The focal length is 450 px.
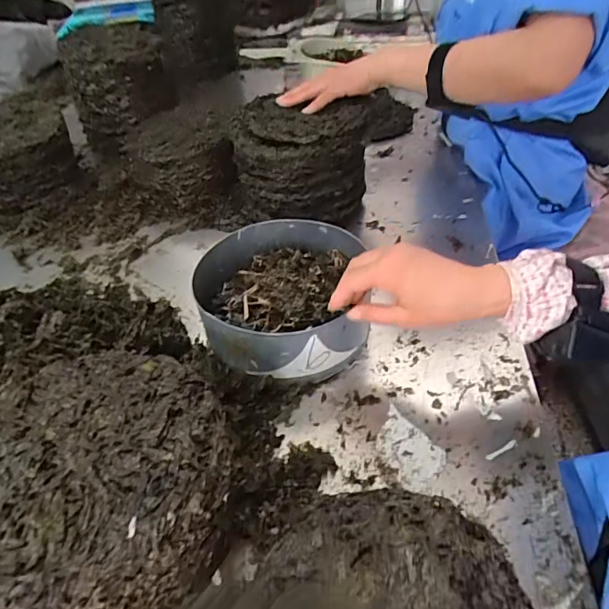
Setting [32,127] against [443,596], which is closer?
[443,596]

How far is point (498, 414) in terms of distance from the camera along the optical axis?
464 mm

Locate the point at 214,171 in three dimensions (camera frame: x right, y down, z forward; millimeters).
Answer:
(-156, -231, 787)

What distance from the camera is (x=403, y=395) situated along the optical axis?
487 mm

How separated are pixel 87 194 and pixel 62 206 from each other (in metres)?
0.050

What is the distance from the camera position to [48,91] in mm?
1271

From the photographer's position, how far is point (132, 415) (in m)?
0.344

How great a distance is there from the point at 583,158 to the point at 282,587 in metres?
0.905

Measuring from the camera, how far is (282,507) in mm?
400

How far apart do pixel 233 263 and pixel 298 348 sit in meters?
0.188

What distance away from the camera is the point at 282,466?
41.4 cm

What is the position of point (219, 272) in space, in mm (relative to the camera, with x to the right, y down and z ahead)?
(-108, -41, 572)

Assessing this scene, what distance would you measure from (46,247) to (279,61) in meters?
1.029

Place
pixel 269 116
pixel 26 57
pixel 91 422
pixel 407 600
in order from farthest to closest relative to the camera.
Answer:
pixel 26 57
pixel 269 116
pixel 91 422
pixel 407 600

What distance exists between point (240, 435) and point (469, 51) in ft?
1.936

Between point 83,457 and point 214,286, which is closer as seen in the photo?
point 83,457

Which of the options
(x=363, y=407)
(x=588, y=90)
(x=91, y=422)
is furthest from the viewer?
(x=588, y=90)

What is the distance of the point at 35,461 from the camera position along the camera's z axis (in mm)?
320

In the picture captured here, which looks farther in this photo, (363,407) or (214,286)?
(214,286)

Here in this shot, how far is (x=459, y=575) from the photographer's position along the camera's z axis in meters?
0.321

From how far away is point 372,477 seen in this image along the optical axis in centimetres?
42.3

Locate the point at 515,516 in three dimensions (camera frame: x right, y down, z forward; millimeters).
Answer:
(182, 183, 392)

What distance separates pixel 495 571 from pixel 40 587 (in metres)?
0.295
